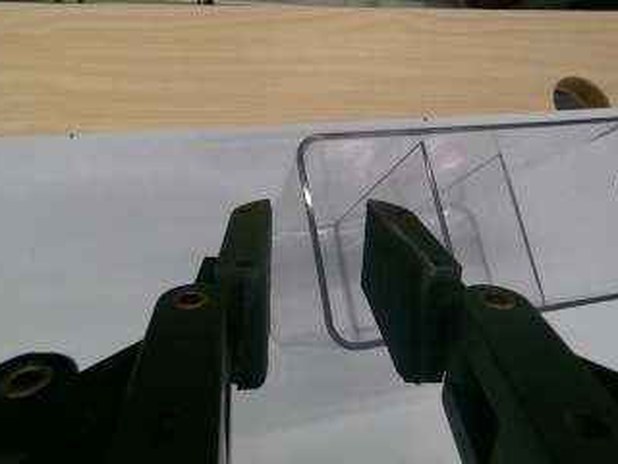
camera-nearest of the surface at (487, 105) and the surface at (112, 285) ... the surface at (112, 285)
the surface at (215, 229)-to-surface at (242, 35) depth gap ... 2.3 in
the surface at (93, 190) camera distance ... 8.0 in
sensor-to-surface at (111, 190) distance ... 8.1 in
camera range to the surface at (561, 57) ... 13.0 in
